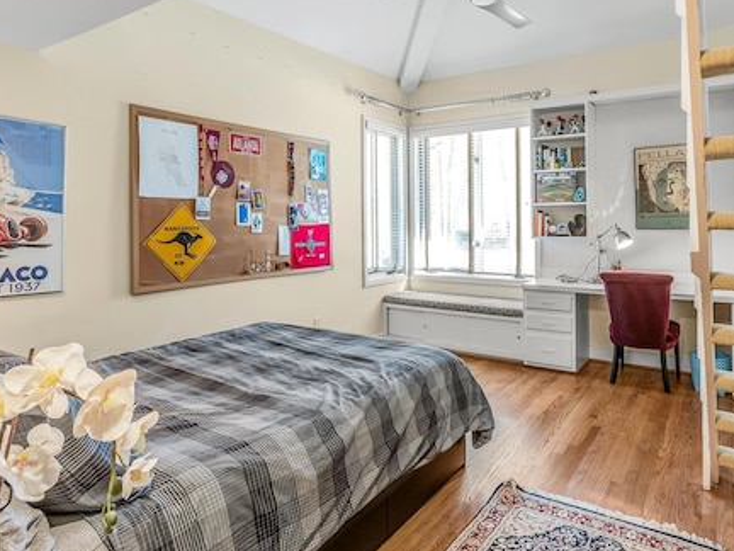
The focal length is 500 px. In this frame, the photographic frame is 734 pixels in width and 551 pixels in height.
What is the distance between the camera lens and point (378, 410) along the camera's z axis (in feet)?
6.56

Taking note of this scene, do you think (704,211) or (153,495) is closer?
(153,495)

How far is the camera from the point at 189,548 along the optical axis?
1.33 meters

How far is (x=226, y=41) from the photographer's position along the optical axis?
11.9 ft

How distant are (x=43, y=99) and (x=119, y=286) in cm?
112

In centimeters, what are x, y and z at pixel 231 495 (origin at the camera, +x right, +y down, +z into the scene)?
(-36, 60, 146)

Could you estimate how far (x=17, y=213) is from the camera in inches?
110

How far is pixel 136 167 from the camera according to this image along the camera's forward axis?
321 centimetres

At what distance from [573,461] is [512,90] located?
353 centimetres

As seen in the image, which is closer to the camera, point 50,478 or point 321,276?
point 50,478

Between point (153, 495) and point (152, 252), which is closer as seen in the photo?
point (153, 495)

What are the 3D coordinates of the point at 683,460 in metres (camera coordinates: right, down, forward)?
(1.67, 0.97, 2.49)

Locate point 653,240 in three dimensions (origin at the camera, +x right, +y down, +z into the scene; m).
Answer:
(2.51, -0.30, 4.07)

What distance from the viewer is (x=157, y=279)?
11.1 feet

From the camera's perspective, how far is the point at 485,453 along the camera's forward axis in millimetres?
2741

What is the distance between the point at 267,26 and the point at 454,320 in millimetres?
3018

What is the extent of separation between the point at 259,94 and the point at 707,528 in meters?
3.82

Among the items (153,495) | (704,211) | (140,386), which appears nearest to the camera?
(153,495)

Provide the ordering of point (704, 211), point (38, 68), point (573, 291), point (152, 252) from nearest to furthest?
1. point (704, 211)
2. point (38, 68)
3. point (152, 252)
4. point (573, 291)

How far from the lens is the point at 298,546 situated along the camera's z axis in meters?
1.58

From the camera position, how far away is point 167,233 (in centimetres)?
340

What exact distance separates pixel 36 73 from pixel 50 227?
0.82 m

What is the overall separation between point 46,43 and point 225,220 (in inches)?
56.5
